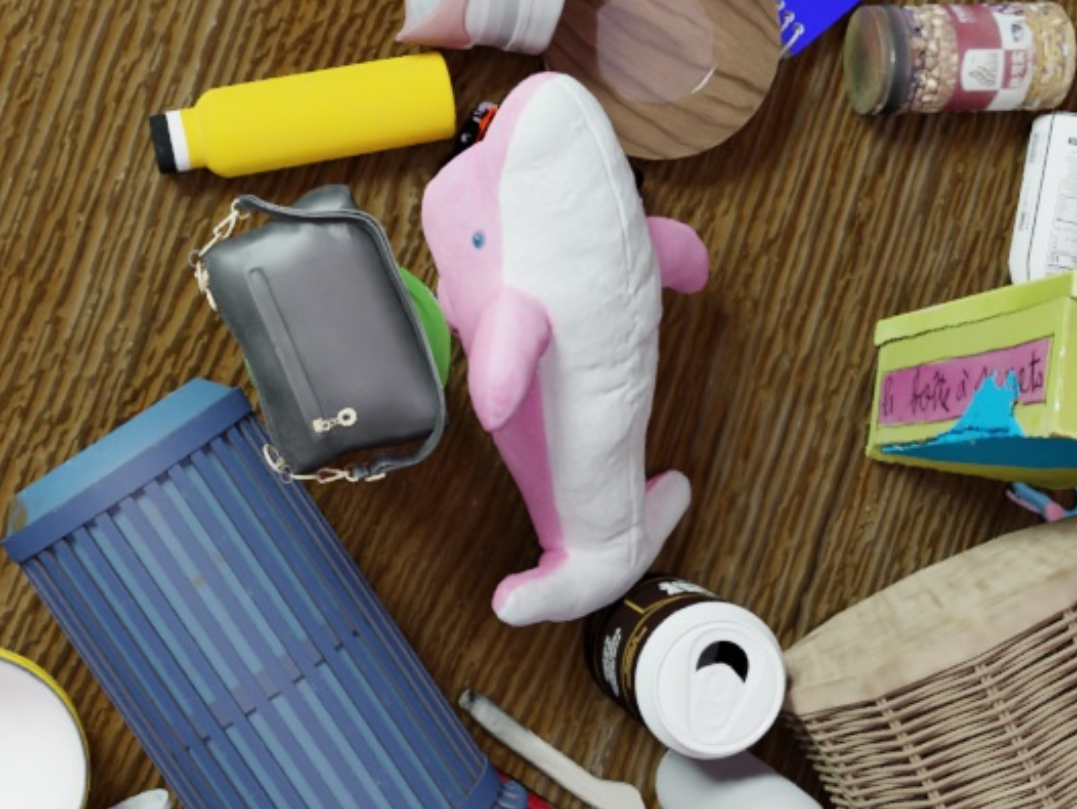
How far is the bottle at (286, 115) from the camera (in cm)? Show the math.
Edge pixels: (154, 146), (454, 91)
Physical size ≈ 14.7 cm
Size in the image = √((454 - 154)² + (146 - 91)²) = 305 px
Focal length ≈ 1880 px
Depth = focal length · physical size / size in the image = 1880 · 14.7 / 305 = 90.6 cm
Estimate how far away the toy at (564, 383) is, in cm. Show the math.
Edge pixels: (526, 78), (623, 596)
Physical size ≈ 25.0 cm
Size in the image = √((623 - 526)² + (596 - 78)²) = 527 px
Depth = focal length · physical size / size in the image = 1880 · 25.0 / 527 = 89.2 cm
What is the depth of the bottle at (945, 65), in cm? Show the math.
Edge pixels: (842, 57), (1076, 53)
Physical size ≈ 12.1 cm
Size in the image = √((1076 - 842)² + (57 - 53)²) = 234 px
Depth = focal length · physical size / size in the image = 1880 · 12.1 / 234 = 97.2 cm
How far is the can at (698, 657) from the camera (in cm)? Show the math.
Edge pixels: (617, 600), (763, 737)
Physical size ≈ 9.7 cm
Size in the image = √((763 - 617)² + (737 - 600)²) = 200 px
Depth = focal length · physical size / size in the image = 1880 · 9.7 / 200 = 91.2 cm
